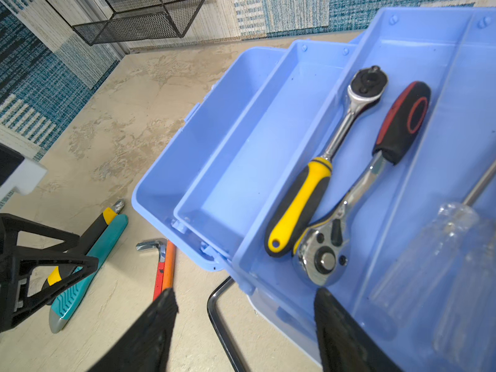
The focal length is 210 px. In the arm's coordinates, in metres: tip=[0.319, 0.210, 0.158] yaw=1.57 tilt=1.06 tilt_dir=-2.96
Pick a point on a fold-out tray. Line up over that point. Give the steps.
Fold-out tray: at (481, 96)
Going straight down, the gripper lands at: (287, 315)
Offset right in the image ~ 0.156 m
Offset up in the image ~ 0.110 m
Image right, in the arm's axes = (cos(yaw), sin(yaw)) = (cos(1.57), sin(1.57)) = (0.001, 1.000)
Image up, in the arm's axes = (-sin(yaw), cos(yaw)) = (-1.000, 0.001)
Move = offset right * image right + offset up * image up = 0.156 * (0.001, 1.000) + 0.110 * (-1.000, 0.001) = (-0.110, 0.156) m
New position = tip + move = (0.319, 0.210) + (-0.110, 0.156) = (0.209, 0.366) m
Distance to move = sqrt((-0.110)**2 + 0.156**2) = 0.191 m
Lined up before moving (within 0.02 m)? 0.191 >= 0.02, so no
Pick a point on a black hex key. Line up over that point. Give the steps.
Black hex key: at (222, 335)
Going straight down, the gripper lands at: (287, 315)
Offset right in the image ~ -0.068 m
Offset up in the image ~ -0.017 m
Image right, in the arm's axes = (cos(yaw), sin(yaw)) = (cos(1.57), sin(1.57)) = (0.001, 1.000)
Image up, in the arm's axes = (-sin(yaw), cos(yaw)) = (-1.000, 0.001)
Move = offset right * image right + offset up * image up = -0.068 * (0.001, 1.000) + (-0.017) * (-1.000, 0.001) = (0.017, -0.068) m
New position = tip + move = (0.319, 0.210) + (0.017, -0.068) = (0.336, 0.142) m
Distance to move = sqrt(0.017**2 + (-0.068)**2) = 0.070 m
Lined up before moving (within 0.02 m)? 0.070 >= 0.02, so no
